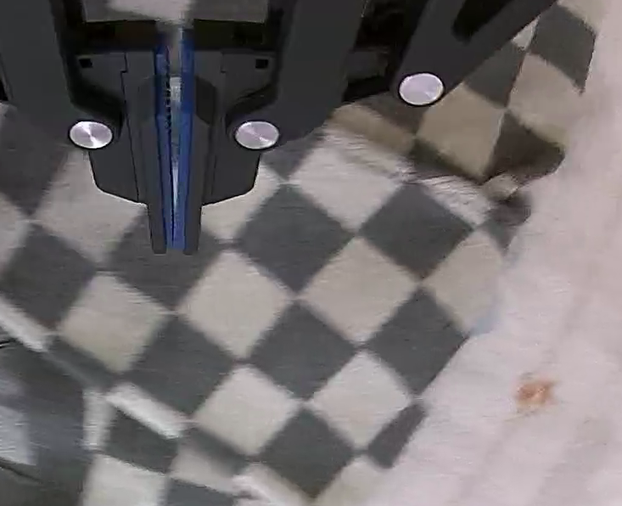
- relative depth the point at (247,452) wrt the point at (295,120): 19.4 cm
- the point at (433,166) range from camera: 27.1 cm
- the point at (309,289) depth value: 26.8 cm
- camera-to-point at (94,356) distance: 25.4 cm
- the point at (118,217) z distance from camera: 24.5 cm
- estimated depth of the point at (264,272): 26.3 cm
